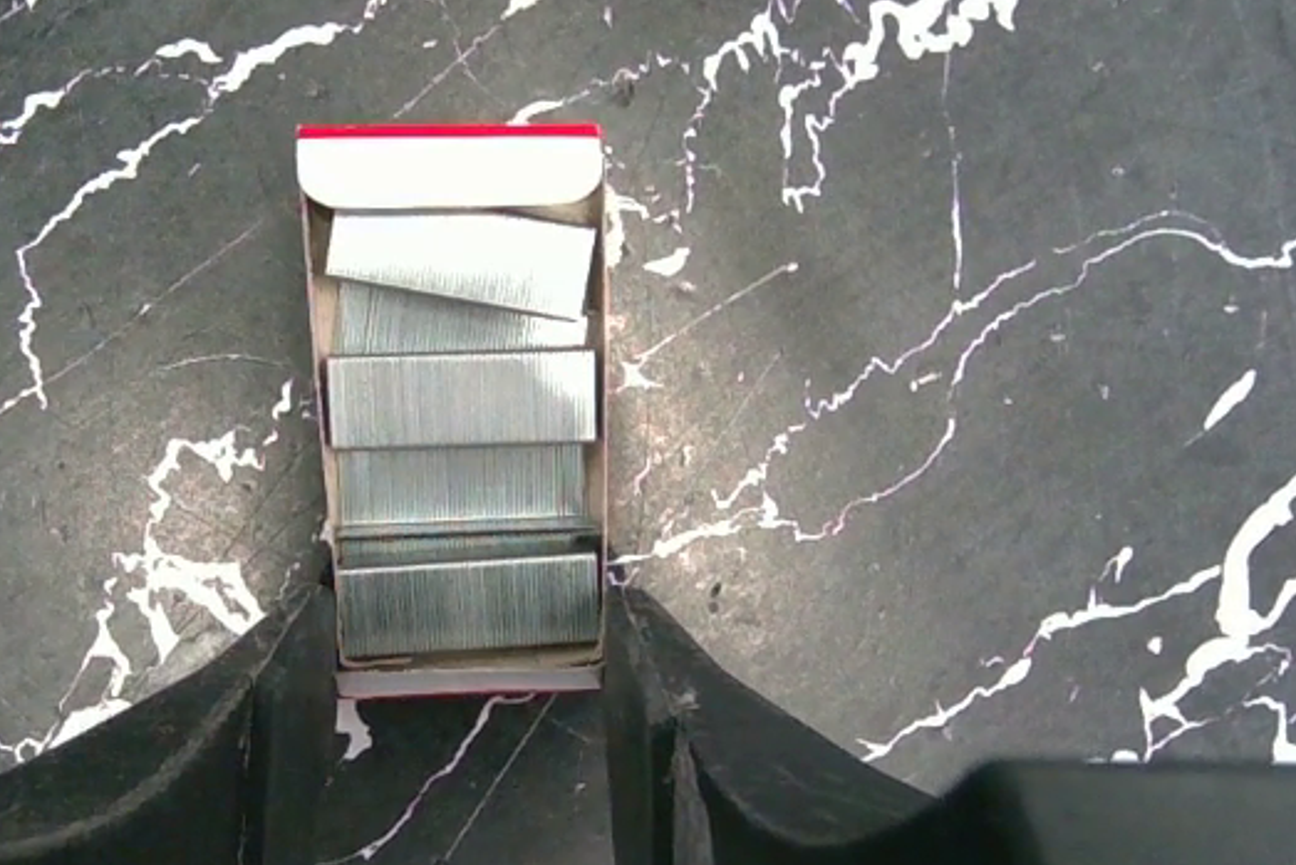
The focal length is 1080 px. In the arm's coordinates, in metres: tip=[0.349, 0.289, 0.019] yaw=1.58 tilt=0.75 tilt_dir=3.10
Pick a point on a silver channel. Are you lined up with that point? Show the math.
Silver channel: at (519, 601)
Spot straight below the gripper: (468, 608)
Offset right in the picture ≈ 0.007 m
Offset up in the picture ≈ 0.002 m
Picture right, in the arm's axes = (cos(yaw), sin(yaw)) = (cos(1.58), sin(1.58)) = (-0.009, 1.000)
Picture up, in the arm's axes = (-sin(yaw), cos(yaw)) = (-1.000, -0.009)
Move = offset right × picture right + offset up × picture up = 0.007 × (-0.009, 1.000) + 0.002 × (-1.000, -0.009) = (-0.002, 0.007) m
New position = tip + move = (0.349, 0.289) + (-0.002, 0.007) = (0.347, 0.296) m
Distance to move = √((-0.002)² + 0.007²) = 0.007 m
Lined up (within 0.02 m)? 0.007 < 0.02, so yes
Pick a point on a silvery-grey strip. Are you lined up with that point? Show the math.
Silvery-grey strip: at (511, 397)
Spot straight below the gripper: (468, 608)
Offset right in the picture ≈ 0.006 m
Offset up in the picture ≈ 0.030 m
Picture right, in the arm's axes = (cos(yaw), sin(yaw)) = (cos(1.58), sin(1.58)) = (-0.009, 1.000)
Picture up, in the arm's axes = (-sin(yaw), cos(yaw)) = (-1.000, -0.009)
Move = offset right × picture right + offset up × picture up = 0.006 × (-0.009, 1.000) + 0.030 × (-1.000, -0.009) = (-0.030, 0.006) m
New position = tip + move = (0.349, 0.289) + (-0.030, 0.006) = (0.319, 0.295) m
Distance to move = √((-0.030)² + 0.006²) = 0.031 m
Lined up (within 0.02 m)? 0.031 ≥ 0.02, so no
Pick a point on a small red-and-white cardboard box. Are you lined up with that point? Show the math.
Small red-and-white cardboard box: at (387, 167)
Spot straight below the gripper: (468, 608)
Offset right in the picture ≈ -0.008 m
Offset up in the picture ≈ 0.058 m
Picture right, in the arm's axes = (cos(yaw), sin(yaw)) = (cos(1.58), sin(1.58)) = (-0.009, 1.000)
Picture up, in the arm's axes = (-sin(yaw), cos(yaw)) = (-1.000, -0.009)
Move = offset right × picture right + offset up × picture up = -0.008 × (-0.009, 1.000) + 0.058 × (-1.000, -0.009) = (-0.058, -0.009) m
New position = tip + move = (0.349, 0.289) + (-0.058, -0.009) = (0.291, 0.280) m
Distance to move = √((-0.058)² + (-0.009)²) = 0.059 m
Lined up (within 0.02 m)? 0.059 ≥ 0.02, so no
